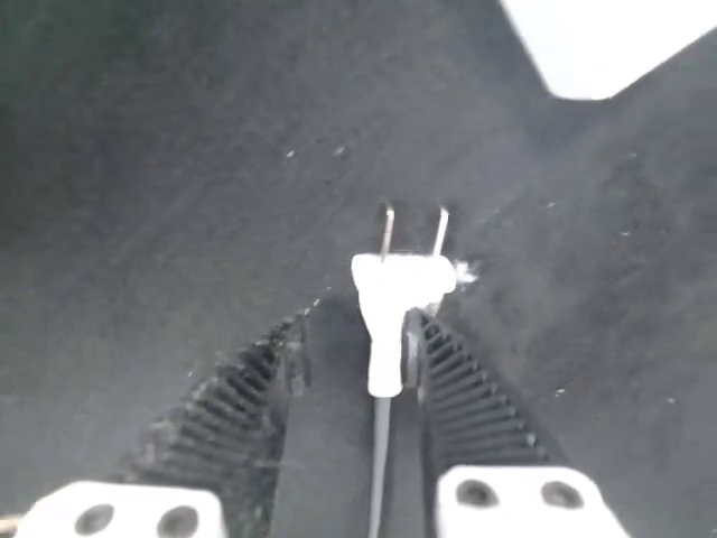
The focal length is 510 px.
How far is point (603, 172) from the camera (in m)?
0.112
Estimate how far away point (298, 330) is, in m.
0.120
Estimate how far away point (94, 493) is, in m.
0.075
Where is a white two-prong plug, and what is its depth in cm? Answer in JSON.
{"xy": [394, 283], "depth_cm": 12.1}
